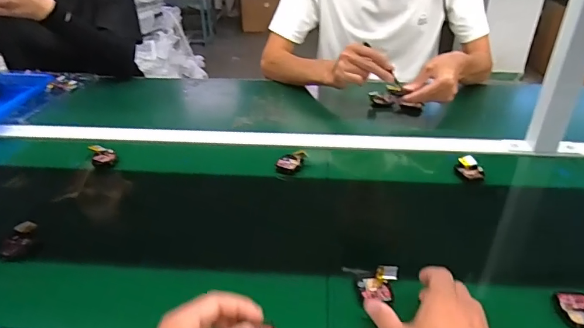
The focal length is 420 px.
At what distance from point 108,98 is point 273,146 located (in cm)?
39.3

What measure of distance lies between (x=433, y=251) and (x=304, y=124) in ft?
1.593

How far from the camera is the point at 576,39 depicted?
608mm

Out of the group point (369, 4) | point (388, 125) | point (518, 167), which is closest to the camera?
point (518, 167)

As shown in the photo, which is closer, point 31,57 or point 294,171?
point 294,171

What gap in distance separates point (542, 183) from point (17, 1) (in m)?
0.985

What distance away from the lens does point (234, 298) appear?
1.208 ft

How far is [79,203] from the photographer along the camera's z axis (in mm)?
1146

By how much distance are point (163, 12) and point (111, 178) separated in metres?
0.776

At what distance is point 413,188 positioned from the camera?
1045mm

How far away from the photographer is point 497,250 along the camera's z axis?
0.852 metres

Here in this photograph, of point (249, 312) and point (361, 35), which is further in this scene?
point (361, 35)

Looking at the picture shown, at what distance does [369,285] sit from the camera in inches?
18.09

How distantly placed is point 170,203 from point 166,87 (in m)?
0.299

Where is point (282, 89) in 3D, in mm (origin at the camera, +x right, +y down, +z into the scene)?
(-21, -167, 947)

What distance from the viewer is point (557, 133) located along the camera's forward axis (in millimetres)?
679

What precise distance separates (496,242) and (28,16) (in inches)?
40.12

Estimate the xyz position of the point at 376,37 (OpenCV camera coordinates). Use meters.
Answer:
(0.196, -0.296, 0.980)

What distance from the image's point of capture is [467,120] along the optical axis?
1.010m

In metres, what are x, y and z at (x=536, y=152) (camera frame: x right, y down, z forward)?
(0.411, -0.019, 0.709)

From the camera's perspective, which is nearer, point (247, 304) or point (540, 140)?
point (247, 304)

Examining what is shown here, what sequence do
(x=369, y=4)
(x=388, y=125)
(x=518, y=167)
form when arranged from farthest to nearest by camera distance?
1. (x=369, y=4)
2. (x=388, y=125)
3. (x=518, y=167)

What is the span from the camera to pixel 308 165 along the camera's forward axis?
0.671 m
